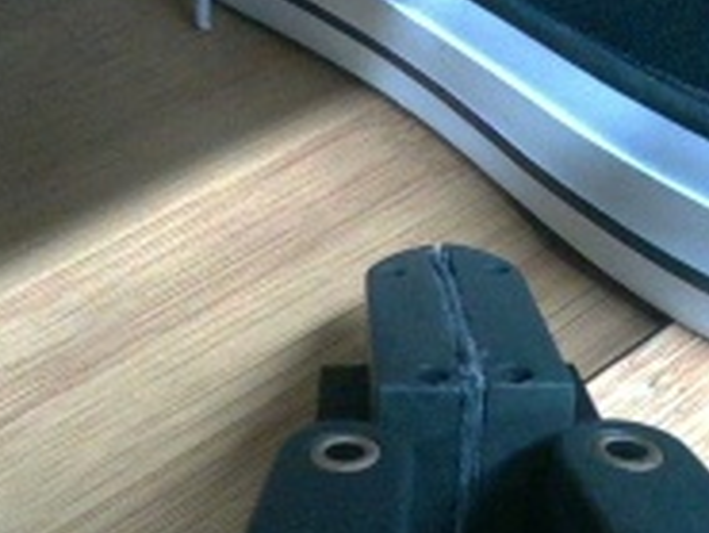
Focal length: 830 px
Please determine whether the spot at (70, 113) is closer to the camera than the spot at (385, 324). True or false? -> False
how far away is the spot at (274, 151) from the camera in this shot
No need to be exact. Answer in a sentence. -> The range from the camera to the spot at (274, 151) is 14 cm.
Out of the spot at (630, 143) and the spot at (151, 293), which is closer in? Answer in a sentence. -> Weighing the spot at (630, 143) against the spot at (151, 293) for camera distance, the nearer is the spot at (630, 143).
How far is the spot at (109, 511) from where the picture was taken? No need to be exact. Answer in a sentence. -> Looking through the camera, the spot at (109, 511) is about 10 cm away.
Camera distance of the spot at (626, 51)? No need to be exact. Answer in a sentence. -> The camera sees the spot at (626, 51) at a depth of 10 cm.
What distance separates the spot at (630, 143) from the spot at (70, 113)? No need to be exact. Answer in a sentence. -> Between the spot at (630, 143) and the spot at (70, 113), the distance is 10 cm.
